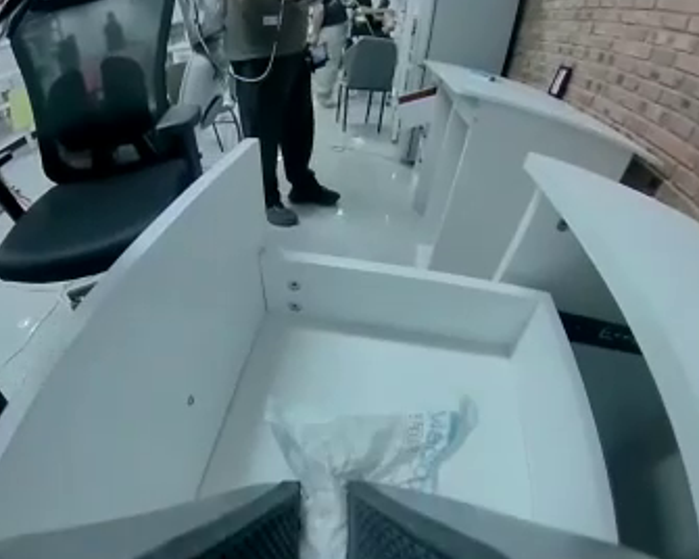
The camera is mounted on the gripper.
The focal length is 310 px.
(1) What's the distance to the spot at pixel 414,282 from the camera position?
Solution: About 29.8 cm
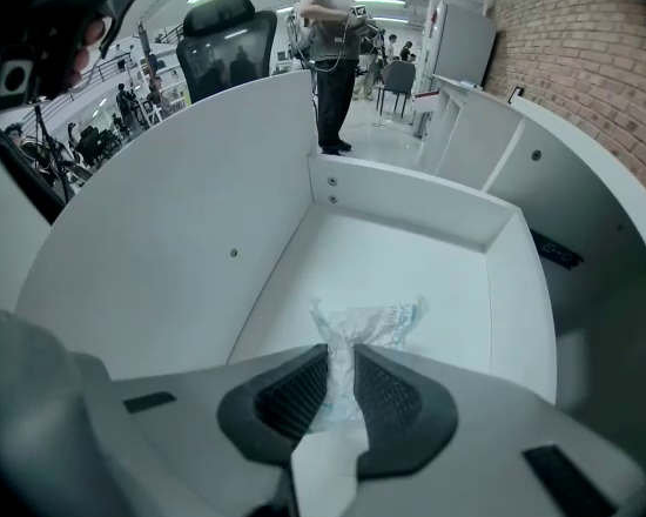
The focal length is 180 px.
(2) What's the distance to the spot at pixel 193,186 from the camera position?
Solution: About 10.7 cm
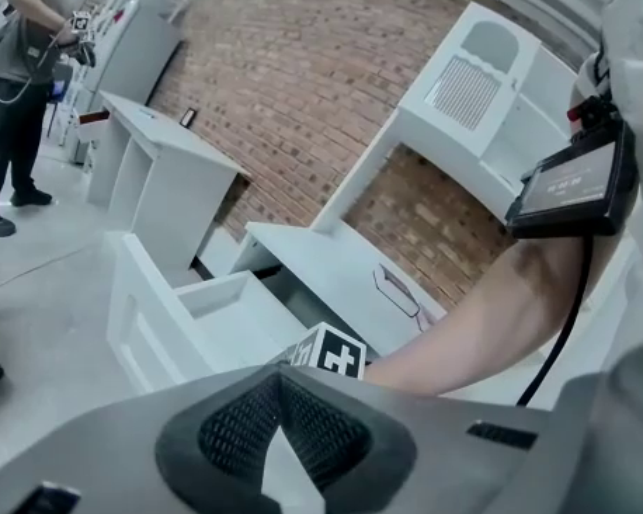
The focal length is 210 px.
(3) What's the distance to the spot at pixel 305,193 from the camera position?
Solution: About 105.3 cm
